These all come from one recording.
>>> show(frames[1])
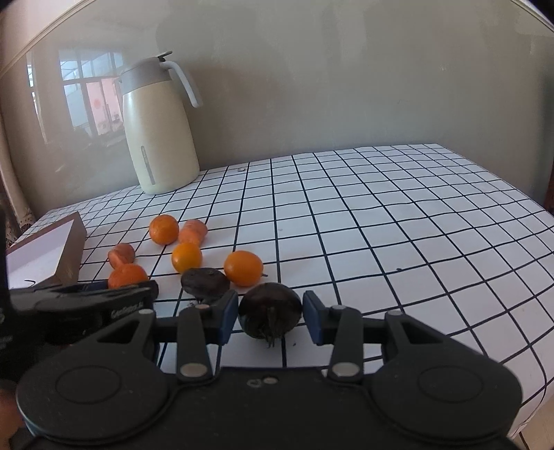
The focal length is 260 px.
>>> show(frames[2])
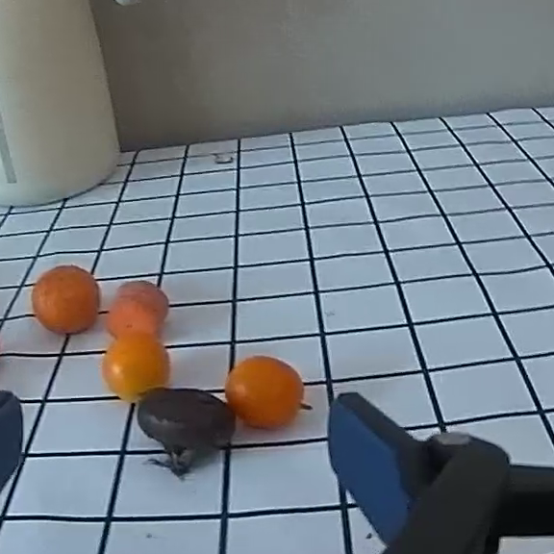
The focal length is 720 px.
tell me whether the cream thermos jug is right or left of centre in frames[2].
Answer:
left
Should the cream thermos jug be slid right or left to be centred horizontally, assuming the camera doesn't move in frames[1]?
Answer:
right
